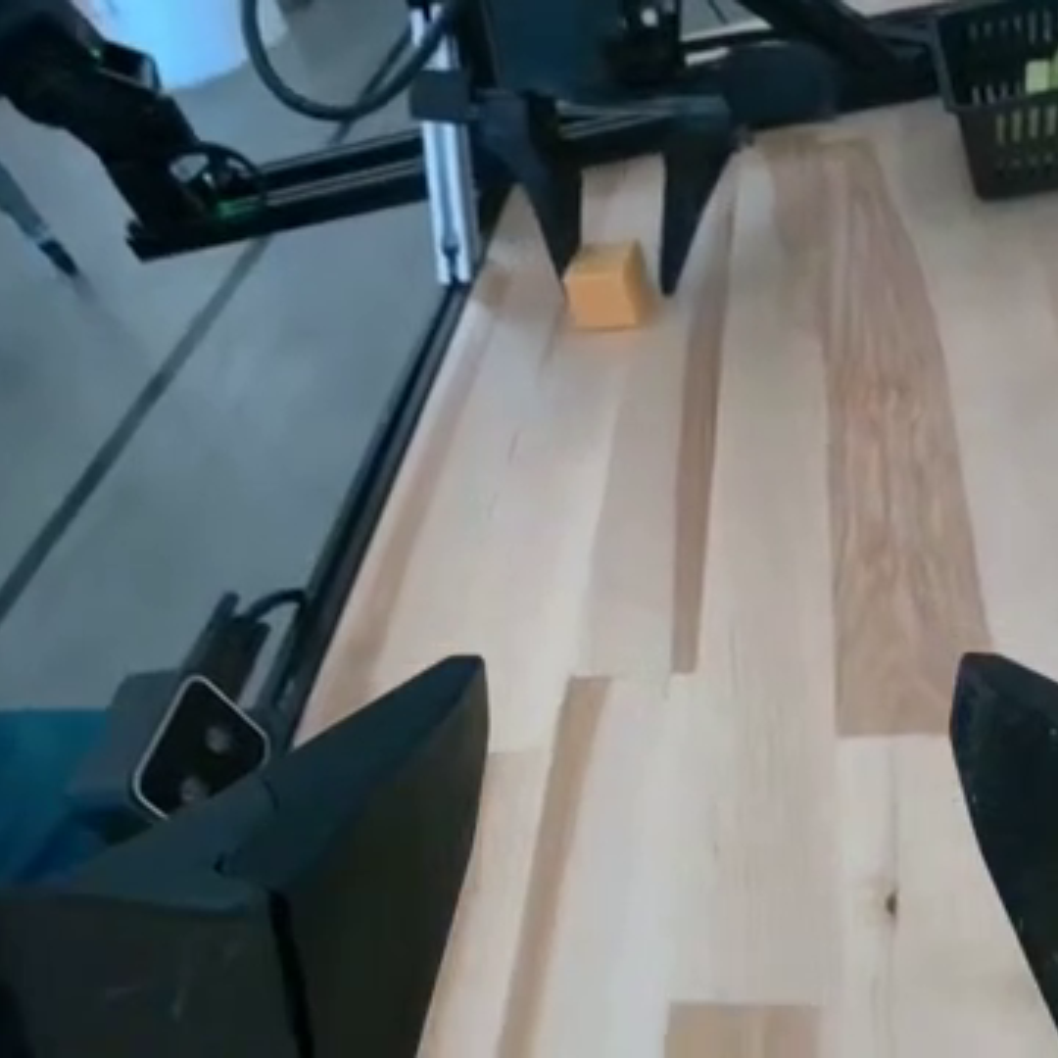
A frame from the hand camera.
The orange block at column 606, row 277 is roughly 1.5 in across.
